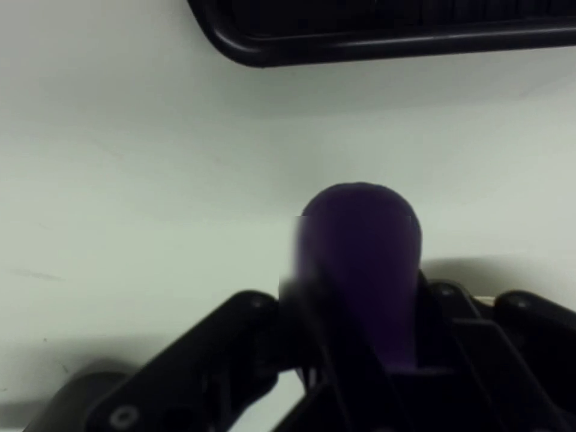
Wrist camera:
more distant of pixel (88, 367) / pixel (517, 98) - Pixel (88, 367)
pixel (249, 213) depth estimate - 0.292m
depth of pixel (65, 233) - 0.296m
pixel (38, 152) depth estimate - 0.278m
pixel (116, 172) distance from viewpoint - 0.283m
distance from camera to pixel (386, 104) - 0.270m
